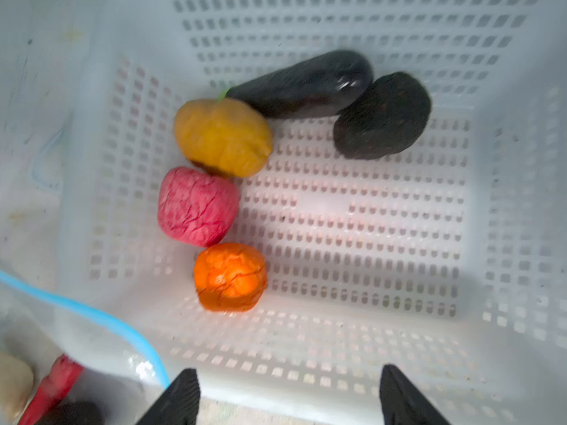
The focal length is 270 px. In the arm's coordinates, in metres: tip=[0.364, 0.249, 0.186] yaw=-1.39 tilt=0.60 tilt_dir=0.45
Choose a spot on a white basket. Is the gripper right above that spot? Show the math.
White basket: at (556, 186)
Going straight down, the gripper lands at: (314, 303)
Gap right in the image ≈ 0.168 m
Gap up in the image ≈ 0.086 m
Image right, in the arm's axes = (cos(yaw), sin(yaw)) = (cos(-1.39), sin(-1.39)) = (0.180, -0.984)
Image up, in the arm's axes = (-sin(yaw), cos(yaw)) = (0.984, 0.180)
Move = gap right × image right + gap up × image up = 0.168 × (0.180, -0.984) + 0.086 × (0.984, 0.180) = (0.115, -0.150) m
New position = tip + move = (0.364, 0.249) + (0.115, -0.150) = (0.479, 0.099) m
Length of the move = √(0.115² + (-0.150)²) = 0.189 m
Lined up (within 0.02 m)? 0.189 ≥ 0.02, so no
